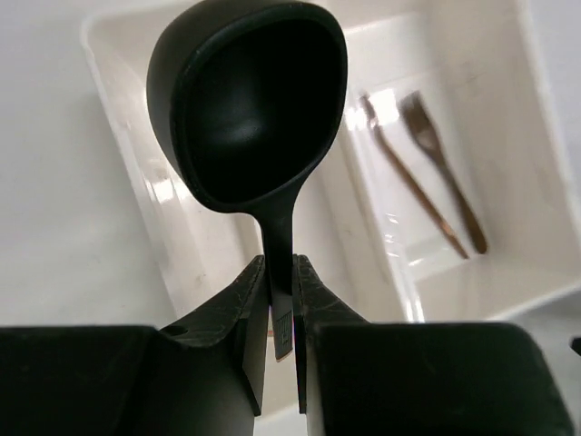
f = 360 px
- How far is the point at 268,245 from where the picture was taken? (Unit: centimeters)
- Approximately 12.4 cm.
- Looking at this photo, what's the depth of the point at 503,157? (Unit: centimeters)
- I'd estimate 28.8 cm.
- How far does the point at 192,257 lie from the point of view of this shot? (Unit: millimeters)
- Depth: 285 mm.
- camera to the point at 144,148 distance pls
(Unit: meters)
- Depth: 0.261 m.
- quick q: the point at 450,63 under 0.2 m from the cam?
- no
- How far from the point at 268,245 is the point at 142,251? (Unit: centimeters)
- Somewhere around 20.4 cm.
